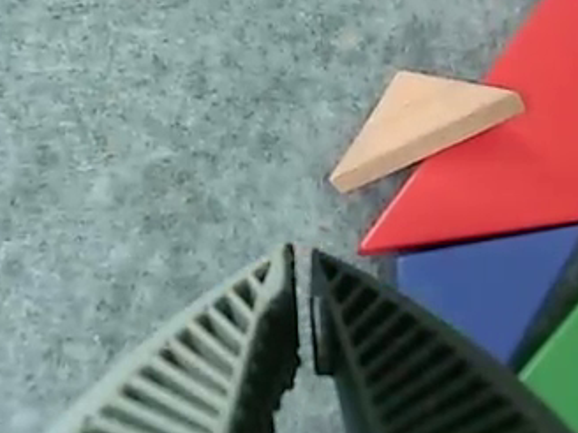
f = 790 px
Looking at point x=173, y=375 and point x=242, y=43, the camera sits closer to point x=173, y=375.
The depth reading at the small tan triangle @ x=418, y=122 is 17.9 cm.
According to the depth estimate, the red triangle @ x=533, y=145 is 18.2 cm from the camera.
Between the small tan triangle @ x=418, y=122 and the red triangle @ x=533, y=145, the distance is 2.8 cm.
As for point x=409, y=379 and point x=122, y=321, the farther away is point x=122, y=321.
